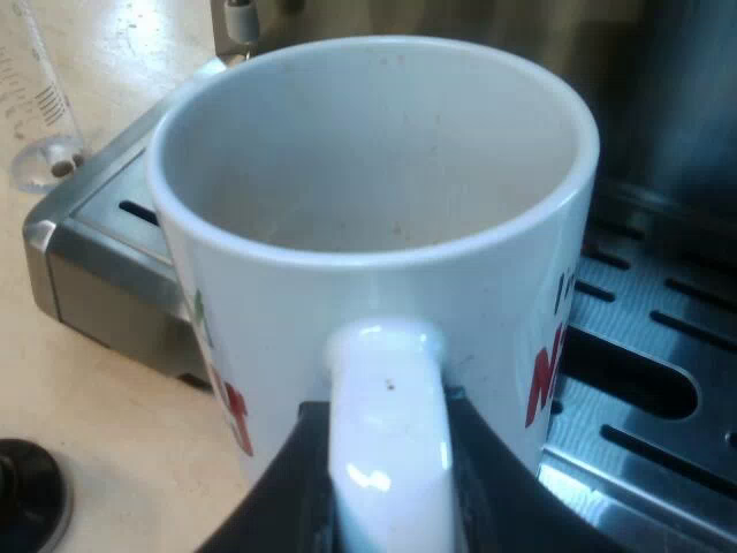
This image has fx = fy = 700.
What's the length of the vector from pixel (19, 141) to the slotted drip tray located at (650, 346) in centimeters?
~28.7cm

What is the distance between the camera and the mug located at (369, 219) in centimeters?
~18.4cm

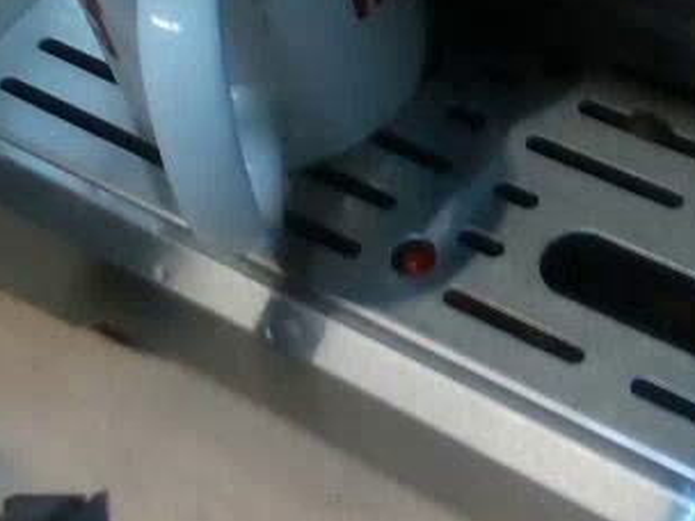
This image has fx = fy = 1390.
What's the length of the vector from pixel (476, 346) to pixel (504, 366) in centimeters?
~0.8cm

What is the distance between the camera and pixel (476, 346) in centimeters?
~31.6cm

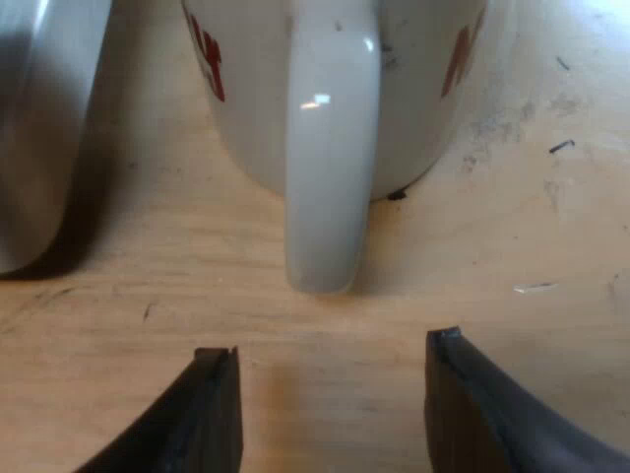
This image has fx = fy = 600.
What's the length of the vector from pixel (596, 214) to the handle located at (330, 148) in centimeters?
~12.2cm

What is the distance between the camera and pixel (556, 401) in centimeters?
~16.9cm

